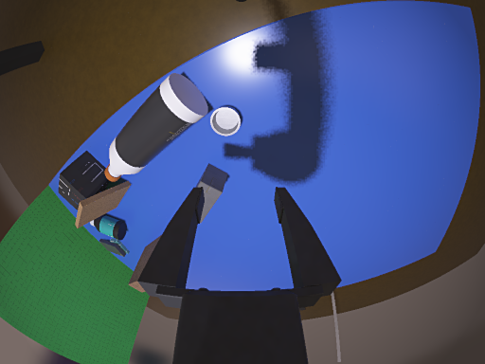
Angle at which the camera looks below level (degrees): 53
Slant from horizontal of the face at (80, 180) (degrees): 90
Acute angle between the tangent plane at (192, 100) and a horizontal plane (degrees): 90
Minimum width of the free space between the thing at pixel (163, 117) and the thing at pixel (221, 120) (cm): 0.8
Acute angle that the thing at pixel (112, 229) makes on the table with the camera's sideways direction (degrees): 12
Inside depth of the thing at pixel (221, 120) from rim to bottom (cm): 1.3
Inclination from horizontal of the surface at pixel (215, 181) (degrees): 90
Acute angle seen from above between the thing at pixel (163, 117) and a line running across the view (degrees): 36
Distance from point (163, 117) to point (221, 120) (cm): 8.3
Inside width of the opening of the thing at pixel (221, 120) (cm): 3.3
